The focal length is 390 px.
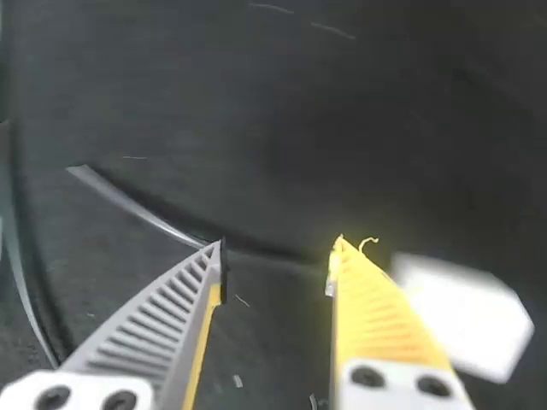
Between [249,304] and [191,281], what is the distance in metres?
0.067

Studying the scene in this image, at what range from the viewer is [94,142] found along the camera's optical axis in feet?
0.481

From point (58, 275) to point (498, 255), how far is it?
18.4 cm

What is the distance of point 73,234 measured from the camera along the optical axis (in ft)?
0.504

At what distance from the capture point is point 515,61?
0.150m

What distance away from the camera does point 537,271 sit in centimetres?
17.0

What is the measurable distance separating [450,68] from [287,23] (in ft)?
0.212

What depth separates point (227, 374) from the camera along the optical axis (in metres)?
0.173

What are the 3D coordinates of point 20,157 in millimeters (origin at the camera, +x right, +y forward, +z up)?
(-91, 146, 16)

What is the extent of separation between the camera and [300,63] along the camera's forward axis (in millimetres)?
145

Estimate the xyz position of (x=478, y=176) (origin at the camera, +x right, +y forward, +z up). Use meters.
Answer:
(0.088, 0.159, 0.009)

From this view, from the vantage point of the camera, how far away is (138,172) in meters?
0.150

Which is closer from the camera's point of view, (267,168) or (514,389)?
(267,168)

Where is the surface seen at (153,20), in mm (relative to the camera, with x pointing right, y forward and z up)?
(-39, 139, 64)

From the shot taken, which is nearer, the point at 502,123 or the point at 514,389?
the point at 502,123

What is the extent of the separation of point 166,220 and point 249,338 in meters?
0.063

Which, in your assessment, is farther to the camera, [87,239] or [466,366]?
[466,366]

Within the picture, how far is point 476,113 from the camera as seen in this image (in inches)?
6.04

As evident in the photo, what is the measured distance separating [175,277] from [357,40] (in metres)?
0.107

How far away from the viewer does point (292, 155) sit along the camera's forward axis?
0.153 meters

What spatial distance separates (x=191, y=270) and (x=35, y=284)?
0.087 meters
